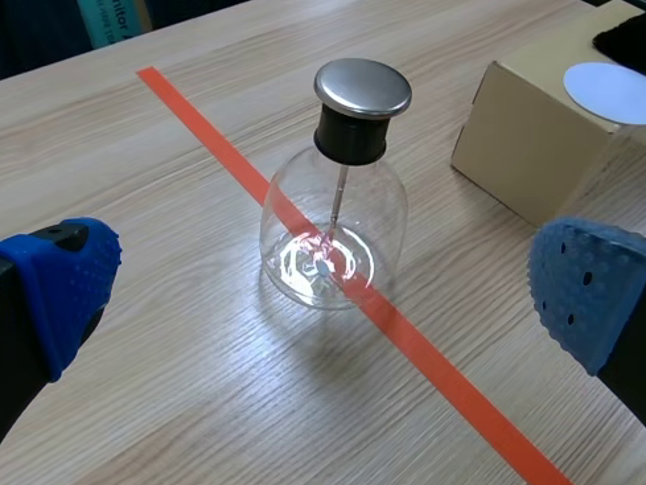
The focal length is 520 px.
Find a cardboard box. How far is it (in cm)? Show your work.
Pixel: (531, 146)
Opposite edges: (517, 50), (605, 164)
Apparent size = √((605 − 517)² + (164 − 50)²) = 144 px
Actual size ≈ 10.2 cm
Distance = focal length × actual size / apparent size = 520 × 10.2 / 144 = 36.8 cm
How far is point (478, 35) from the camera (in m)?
0.599
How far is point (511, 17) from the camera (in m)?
0.628
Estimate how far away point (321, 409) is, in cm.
30.8
